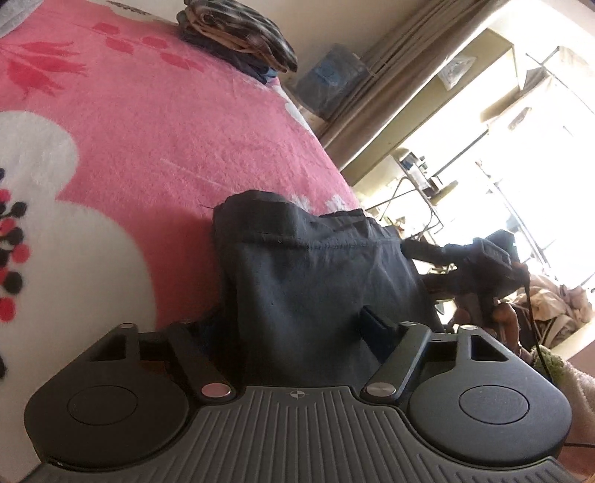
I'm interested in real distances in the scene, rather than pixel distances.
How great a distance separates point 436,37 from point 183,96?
143.8cm

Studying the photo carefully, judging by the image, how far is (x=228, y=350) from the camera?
0.108 meters

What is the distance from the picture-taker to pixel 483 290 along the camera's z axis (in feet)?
0.811

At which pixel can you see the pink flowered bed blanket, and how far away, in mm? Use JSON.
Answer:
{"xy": [167, 123], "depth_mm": 208}

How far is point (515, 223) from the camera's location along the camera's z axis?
2045 millimetres

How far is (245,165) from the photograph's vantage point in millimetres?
248

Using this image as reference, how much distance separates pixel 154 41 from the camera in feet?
0.961

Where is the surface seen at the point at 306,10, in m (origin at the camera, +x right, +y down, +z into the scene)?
(0.044, -1.140, 1.002)

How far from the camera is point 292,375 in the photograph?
0.101m

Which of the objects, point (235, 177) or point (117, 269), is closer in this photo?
point (117, 269)

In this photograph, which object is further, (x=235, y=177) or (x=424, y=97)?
(x=424, y=97)

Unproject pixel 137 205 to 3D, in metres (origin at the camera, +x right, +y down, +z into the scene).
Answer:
(-0.094, -0.024, 0.145)

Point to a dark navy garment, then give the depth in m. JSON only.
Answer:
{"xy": [309, 282], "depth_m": 0.130}

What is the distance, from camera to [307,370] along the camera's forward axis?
107mm

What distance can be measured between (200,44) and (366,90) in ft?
3.724

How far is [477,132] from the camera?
1.675 meters

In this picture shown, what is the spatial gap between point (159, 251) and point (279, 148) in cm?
22.2

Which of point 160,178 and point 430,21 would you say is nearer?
point 160,178

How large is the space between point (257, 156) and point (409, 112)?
155.6cm

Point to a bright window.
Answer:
[521,167]
